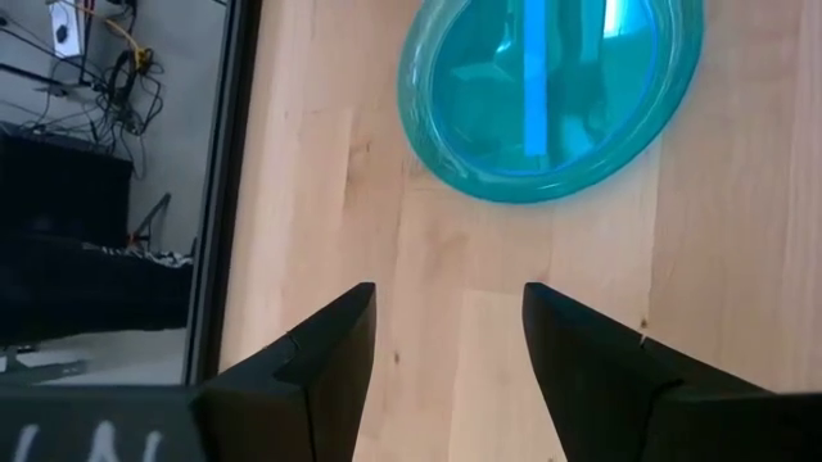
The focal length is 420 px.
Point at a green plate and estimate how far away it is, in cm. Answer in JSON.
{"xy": [543, 81], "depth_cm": 22.5}
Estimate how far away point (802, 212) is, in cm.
16.8
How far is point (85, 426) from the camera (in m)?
0.04
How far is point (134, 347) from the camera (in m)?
2.08
